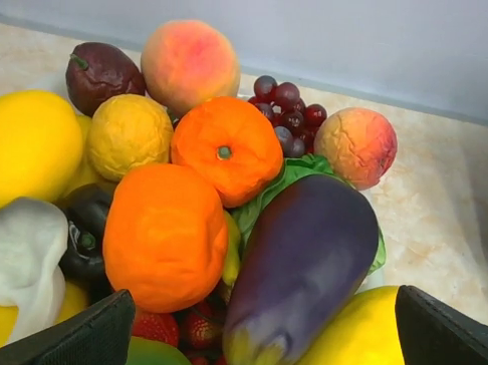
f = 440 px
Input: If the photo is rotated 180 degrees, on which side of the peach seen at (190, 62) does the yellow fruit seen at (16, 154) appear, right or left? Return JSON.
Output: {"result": "right"}
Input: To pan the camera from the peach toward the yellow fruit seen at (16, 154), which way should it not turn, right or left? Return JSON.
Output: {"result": "right"}
